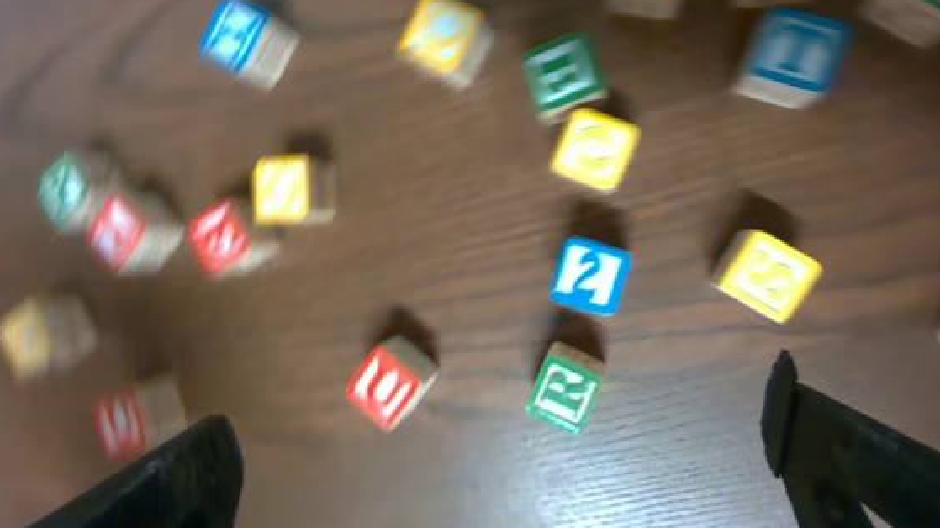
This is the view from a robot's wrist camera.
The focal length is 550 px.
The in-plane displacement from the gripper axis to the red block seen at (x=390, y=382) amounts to 0.05 m left and 0.10 m down.
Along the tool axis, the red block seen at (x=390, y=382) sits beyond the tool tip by 0.15 m.
